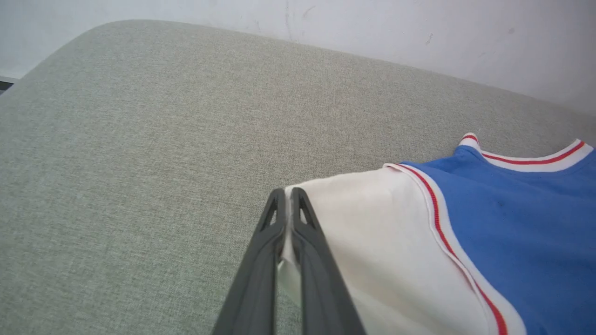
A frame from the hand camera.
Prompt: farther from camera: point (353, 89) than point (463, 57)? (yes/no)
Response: No

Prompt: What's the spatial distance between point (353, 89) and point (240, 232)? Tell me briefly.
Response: distance from point (353, 89) to point (240, 232) is roughly 0.198 m

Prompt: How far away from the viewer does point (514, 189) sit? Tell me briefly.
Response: The camera depth at point (514, 189) is 0.182 m.

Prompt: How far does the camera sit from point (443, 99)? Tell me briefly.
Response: Point (443, 99) appears at a camera distance of 0.278 m.

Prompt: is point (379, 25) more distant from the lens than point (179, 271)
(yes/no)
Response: Yes

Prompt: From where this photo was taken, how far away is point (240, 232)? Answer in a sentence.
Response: From where the picture was taken, point (240, 232) is about 0.154 m away.

